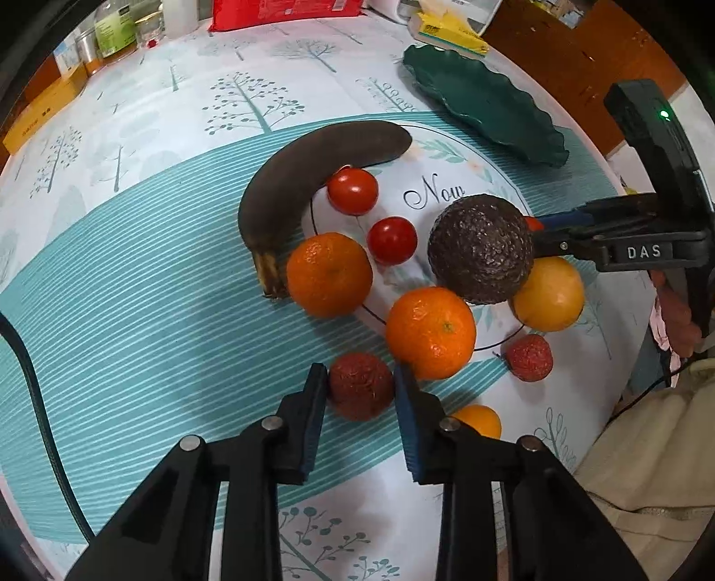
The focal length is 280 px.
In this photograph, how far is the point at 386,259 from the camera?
14.4 cm

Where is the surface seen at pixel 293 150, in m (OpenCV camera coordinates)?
(-0.034, -0.083, 0.131)

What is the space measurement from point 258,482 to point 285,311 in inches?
3.79

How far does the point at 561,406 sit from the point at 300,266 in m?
0.21

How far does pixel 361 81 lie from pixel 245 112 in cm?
12.6

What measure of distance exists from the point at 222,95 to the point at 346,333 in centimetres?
23.8

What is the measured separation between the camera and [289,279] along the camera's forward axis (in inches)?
4.63

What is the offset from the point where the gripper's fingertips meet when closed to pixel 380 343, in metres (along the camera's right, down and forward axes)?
(0.013, -0.013, 0.014)

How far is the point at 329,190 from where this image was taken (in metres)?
0.15

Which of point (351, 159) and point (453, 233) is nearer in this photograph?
point (453, 233)

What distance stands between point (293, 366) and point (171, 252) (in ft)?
0.32

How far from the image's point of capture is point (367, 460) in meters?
0.13

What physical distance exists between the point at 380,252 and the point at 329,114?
14.1 centimetres

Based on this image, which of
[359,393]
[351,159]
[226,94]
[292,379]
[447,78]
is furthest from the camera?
[447,78]

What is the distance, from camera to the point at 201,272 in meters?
0.13

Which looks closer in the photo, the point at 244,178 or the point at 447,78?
the point at 244,178

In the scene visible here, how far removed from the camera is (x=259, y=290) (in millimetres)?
138

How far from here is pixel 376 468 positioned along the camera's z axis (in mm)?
125

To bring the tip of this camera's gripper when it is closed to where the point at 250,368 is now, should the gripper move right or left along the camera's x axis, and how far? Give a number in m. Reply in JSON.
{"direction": "left", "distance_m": 0.052}

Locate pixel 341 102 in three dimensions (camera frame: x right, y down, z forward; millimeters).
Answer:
(-13, -177, 196)

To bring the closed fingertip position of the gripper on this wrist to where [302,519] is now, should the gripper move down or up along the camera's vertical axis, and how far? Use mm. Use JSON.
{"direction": "down", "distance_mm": 79}

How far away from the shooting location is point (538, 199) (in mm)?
218

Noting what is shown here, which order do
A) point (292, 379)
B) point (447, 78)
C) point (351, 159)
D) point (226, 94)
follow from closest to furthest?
point (292, 379)
point (351, 159)
point (226, 94)
point (447, 78)

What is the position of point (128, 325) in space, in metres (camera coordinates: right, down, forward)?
(-0.129, 0.013, 0.116)

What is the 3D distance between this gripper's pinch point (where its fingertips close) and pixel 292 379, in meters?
0.03

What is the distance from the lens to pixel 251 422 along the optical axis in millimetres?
120

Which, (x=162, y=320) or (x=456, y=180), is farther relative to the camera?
(x=456, y=180)
